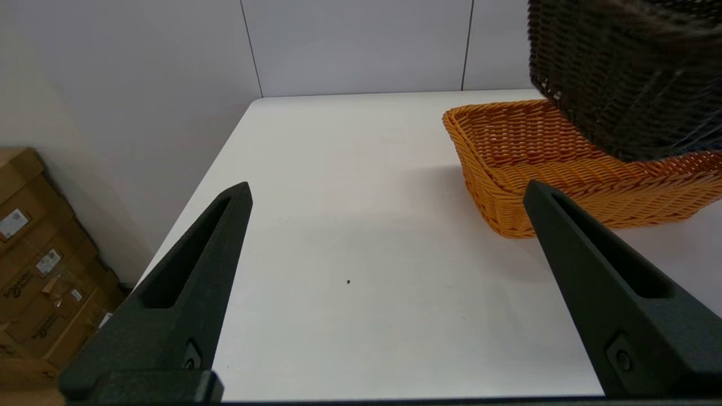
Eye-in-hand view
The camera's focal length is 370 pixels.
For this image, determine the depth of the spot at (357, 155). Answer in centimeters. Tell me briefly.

Depth: 54.0 centimetres.

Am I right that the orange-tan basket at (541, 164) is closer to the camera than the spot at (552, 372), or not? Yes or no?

No

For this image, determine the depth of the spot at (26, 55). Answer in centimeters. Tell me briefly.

Depth: 68.0 centimetres.

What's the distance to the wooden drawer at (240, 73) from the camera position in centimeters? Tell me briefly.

I can't see the wooden drawer here.

